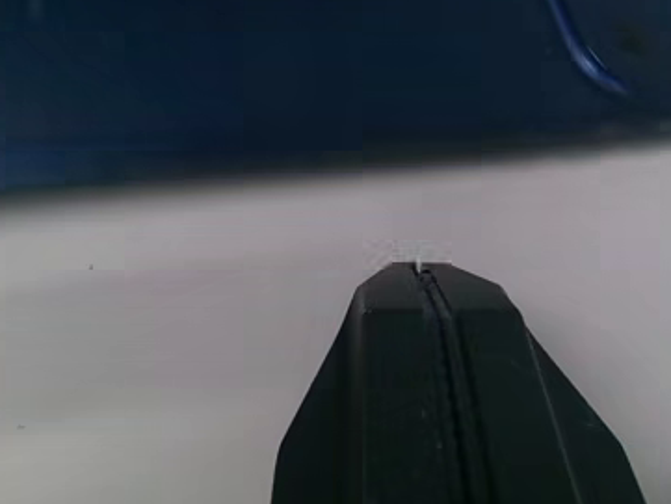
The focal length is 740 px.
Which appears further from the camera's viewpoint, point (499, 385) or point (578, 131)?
point (578, 131)

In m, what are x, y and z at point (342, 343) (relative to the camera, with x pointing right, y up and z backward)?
(0.001, -0.009, -0.074)

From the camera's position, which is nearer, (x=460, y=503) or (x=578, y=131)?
(x=460, y=503)

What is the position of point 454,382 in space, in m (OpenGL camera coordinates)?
(0.011, -0.012, -0.066)

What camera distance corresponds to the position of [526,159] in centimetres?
13.0

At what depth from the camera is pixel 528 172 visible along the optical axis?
129 millimetres

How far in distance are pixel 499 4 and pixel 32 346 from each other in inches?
3.90

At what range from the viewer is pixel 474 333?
0.072 meters

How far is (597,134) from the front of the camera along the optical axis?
13.2 centimetres

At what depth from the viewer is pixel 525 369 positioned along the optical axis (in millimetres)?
68

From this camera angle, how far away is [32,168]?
0.348 ft

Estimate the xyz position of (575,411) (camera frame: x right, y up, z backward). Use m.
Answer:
(0.022, -0.014, -0.066)

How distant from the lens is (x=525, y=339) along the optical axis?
0.234 ft

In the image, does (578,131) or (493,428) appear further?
(578,131)

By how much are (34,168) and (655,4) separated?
0.119 meters

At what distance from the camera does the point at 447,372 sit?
0.067m

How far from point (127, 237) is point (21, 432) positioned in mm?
30

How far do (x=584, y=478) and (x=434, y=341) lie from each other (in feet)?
0.060

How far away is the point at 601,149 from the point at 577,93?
12mm

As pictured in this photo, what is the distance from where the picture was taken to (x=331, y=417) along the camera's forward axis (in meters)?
0.066
